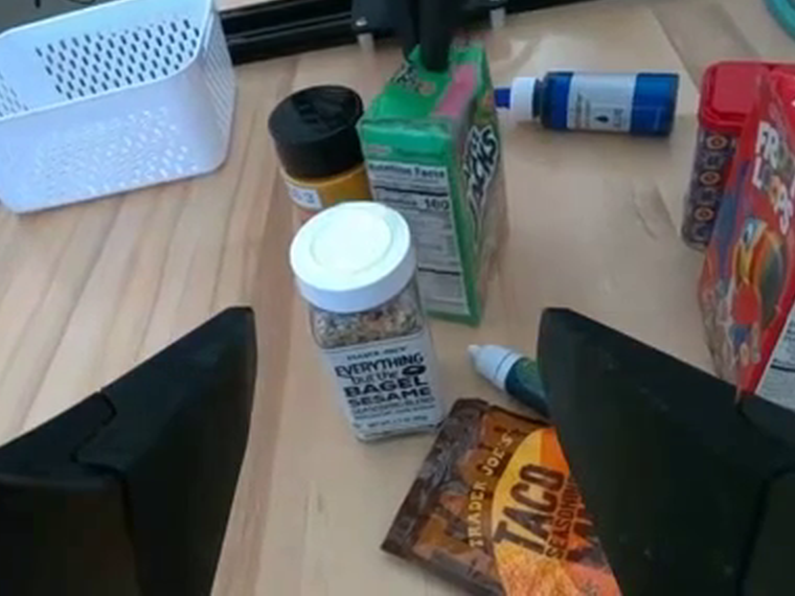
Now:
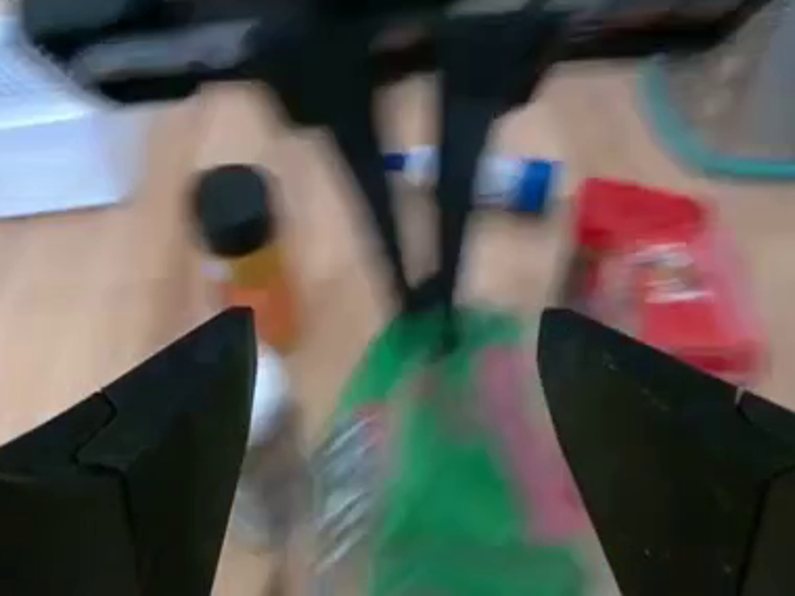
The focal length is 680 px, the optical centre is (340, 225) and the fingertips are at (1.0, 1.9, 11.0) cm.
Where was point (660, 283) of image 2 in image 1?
out of view
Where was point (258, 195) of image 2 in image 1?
[341, 112]
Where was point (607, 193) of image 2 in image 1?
[736, 76]
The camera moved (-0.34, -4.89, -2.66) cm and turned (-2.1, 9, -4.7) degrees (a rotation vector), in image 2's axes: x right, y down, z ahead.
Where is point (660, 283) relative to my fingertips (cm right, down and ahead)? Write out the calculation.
Match in image 1: out of view, so can't triangulate
Depth ≈ 25.1 cm
Right of the camera = (x - centre x) · depth / focal length = (660 - 340) · 25.1 / 680 = 11.8 cm
Down from the camera = (y - centre y) · depth / focal length = (283 - 225) · 25.1 / 680 = 2.1 cm
Offset = (right, down, depth) - fingertips = (11.8, 2.1, 25.1) - (1.0, 1.9, 11.0) = (10.8, 0.2, 14.1) cm
Between the fingers? no
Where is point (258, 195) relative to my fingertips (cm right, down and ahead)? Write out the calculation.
Match in image 1: (341, 112)
Lens distortion: small
Corrected for the turn = (341, 112) rotated by (2.1, -9, 4.7) degrees = (244, 81)
Disparity in y = 81 - 195 = -114 px
Pixels from centre = 81 - 225 = -144 px
Depth = (focal length · move down - pixels from centre · move ahead) / disparity = (680 · (-4.89) - (-144) · (-2.66)) / (-114) = (-3325.2 - 383.04) / (-114) = -3708.24 / (-114) = 32.5 cm
Right of the camera = (x - centre x) · depth / focal length = (258 - 340) · 32.5 / 680 = -3.9 cm
Down from the camera = (y - centre y) · depth / focal length = (195 - 225) · 32.5 / 680 = -1.4 cm
Offset = (right, down, depth) - fingertips = (-3.9, -1.4, 32.5) - (1.0, 1.9, 11.0) = (-4.9, -3.3, 21.5) cm
Between the fingers? no
